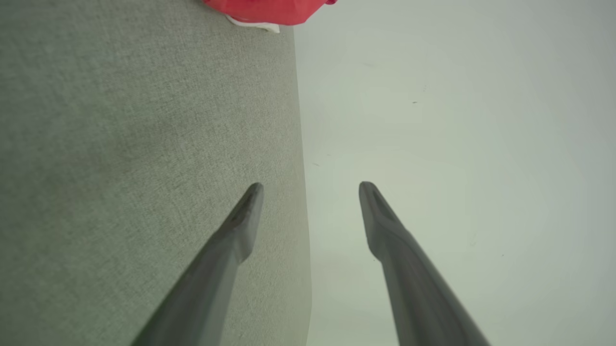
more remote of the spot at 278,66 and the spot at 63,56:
spot at 278,66
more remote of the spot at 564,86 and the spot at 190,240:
spot at 564,86
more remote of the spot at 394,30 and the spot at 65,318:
spot at 394,30
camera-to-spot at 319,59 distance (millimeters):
537
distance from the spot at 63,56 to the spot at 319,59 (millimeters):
530
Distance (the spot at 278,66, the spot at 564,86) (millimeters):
625
